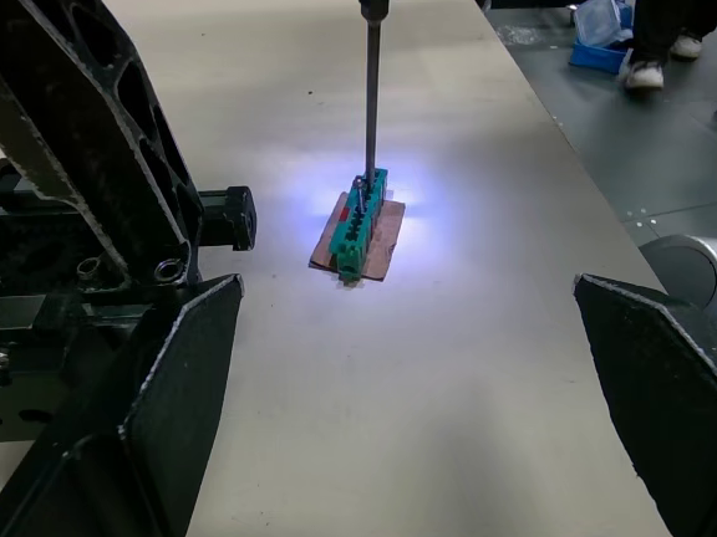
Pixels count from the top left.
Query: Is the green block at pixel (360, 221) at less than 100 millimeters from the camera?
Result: Nope
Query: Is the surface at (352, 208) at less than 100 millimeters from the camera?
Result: Nope
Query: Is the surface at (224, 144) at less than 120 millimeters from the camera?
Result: Nope
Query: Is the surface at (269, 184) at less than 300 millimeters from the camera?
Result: Yep
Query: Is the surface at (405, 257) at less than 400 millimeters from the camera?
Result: Yep
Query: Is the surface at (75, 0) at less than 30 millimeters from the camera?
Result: Nope
